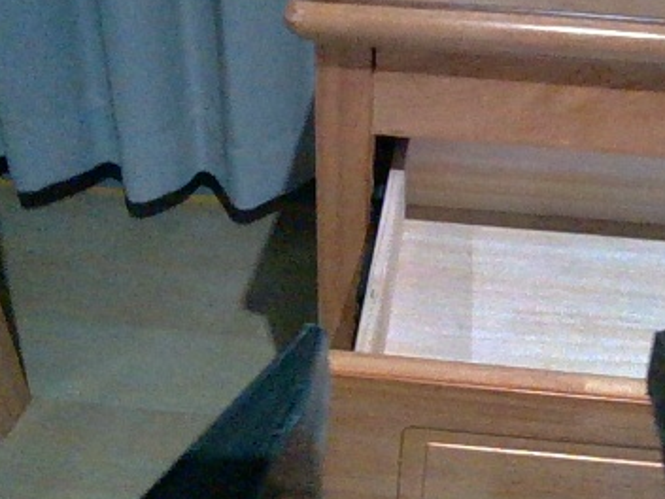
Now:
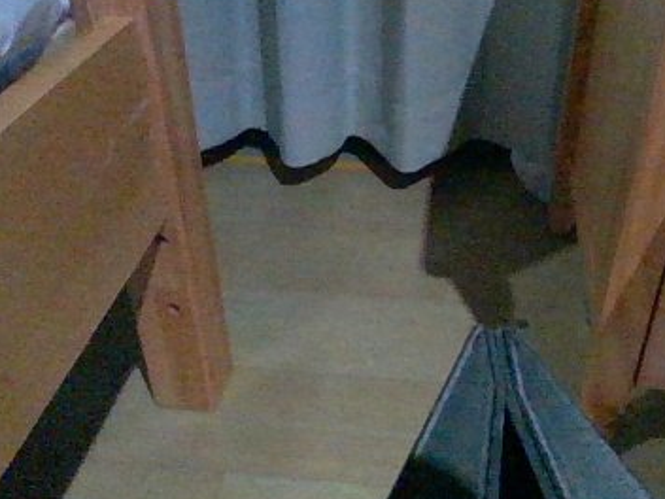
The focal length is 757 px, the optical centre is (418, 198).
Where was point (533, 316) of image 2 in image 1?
hidden
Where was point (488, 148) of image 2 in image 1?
hidden
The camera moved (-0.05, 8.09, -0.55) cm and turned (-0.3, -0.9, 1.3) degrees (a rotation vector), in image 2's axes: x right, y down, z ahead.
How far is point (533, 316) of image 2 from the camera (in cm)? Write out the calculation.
Match in image 1: hidden, so can't triangulate
Depth: about 84.5 cm
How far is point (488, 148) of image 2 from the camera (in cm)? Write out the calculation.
Match in image 1: hidden, so can't triangulate
Depth: about 118.9 cm
